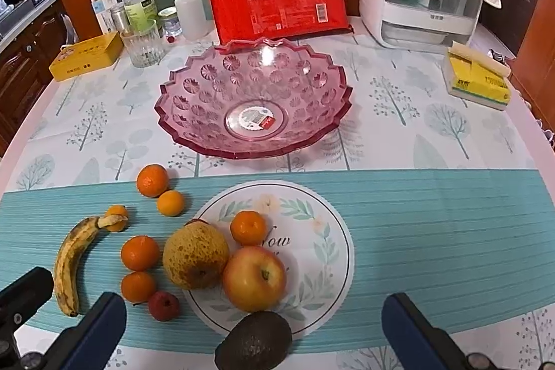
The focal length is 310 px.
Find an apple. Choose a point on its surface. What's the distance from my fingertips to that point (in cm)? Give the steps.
Where the fingertips would meet: at (256, 289), depth ≈ 12.9 cm
Apple: at (254, 275), depth ≈ 27.8 cm
Ahead = object depth - fingertip depth = 27.8 - 12.9 = 14.9 cm
Right of the fingertips ≈ -0.1 cm
Down from the fingertips ≈ 2.8 cm
Straight-line distance = √(ahead² + right² + down²) = √(14.9² + (-0.1)² + 2.8²) = 15.2 cm
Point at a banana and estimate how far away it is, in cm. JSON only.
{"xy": [78, 239], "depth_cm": 34.5}
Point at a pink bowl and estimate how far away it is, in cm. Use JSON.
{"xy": [262, 98], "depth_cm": 48.3}
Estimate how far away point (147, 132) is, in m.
0.474
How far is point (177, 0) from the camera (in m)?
0.553
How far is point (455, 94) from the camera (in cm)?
46.3
